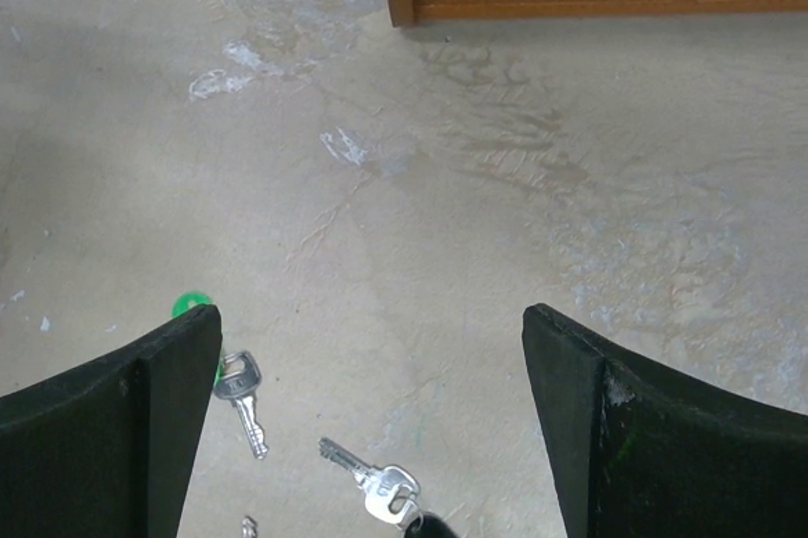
[request] On a round trip from its current spot to the silver key at column 241, row 379 and back, does the gripper's return leg head left in the camera view?
[reply] No
[request] Is the silver key at column 241, row 379's pixel x-coordinate less than half the image width?
[reply] Yes
